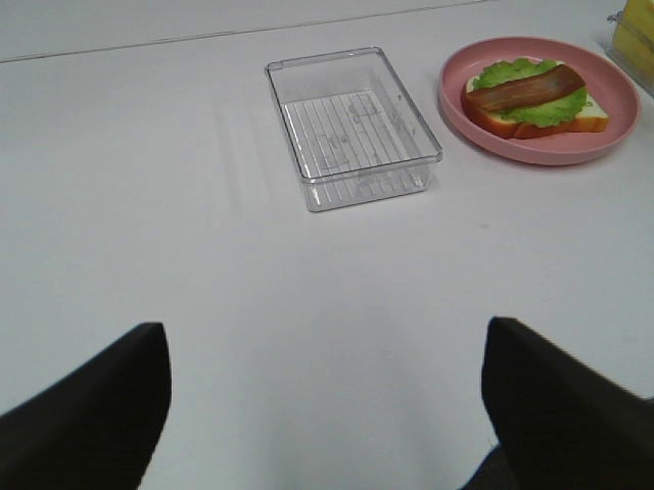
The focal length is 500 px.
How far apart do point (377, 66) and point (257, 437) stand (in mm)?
404

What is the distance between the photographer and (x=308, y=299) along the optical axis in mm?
413

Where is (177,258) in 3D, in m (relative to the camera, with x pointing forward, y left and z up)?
(0.439, 0.129, -0.032)

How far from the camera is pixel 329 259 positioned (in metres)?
0.439

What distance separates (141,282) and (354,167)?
230 millimetres

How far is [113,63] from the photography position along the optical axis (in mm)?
634

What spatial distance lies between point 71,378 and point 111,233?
397 millimetres

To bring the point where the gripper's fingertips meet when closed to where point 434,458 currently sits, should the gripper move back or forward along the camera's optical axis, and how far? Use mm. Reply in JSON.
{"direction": "forward", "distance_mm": 213}

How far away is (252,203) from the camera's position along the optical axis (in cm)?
48.3

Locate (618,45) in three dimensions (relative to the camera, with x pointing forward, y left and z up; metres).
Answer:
(0.630, -0.364, 0.220)

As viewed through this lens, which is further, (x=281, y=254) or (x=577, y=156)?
(x=577, y=156)

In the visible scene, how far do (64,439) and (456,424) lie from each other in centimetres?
32.1

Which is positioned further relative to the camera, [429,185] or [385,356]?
[429,185]

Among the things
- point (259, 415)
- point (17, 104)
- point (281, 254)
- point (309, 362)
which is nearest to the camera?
point (259, 415)

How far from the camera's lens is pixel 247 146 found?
21.07 inches

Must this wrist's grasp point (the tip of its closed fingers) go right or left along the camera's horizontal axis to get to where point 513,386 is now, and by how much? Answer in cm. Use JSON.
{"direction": "right", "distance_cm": 3.9}

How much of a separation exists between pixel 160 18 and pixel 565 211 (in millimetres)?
579

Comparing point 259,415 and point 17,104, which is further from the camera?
point 17,104

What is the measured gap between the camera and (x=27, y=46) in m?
0.661

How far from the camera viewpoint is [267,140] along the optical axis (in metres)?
0.541

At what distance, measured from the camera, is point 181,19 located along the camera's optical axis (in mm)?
706

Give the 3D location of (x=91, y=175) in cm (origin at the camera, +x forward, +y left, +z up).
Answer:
(50.6, 23.3, 4.7)

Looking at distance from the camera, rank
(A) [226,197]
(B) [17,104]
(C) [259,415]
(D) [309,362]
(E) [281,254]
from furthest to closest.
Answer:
(B) [17,104], (A) [226,197], (E) [281,254], (D) [309,362], (C) [259,415]

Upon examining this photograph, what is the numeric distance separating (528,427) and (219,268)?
0.358 metres

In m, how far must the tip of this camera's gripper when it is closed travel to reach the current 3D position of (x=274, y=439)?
0.251

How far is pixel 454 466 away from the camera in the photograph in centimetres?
33.1

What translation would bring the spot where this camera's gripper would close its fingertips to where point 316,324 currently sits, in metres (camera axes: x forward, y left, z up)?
(0.277, 0.007, -0.049)
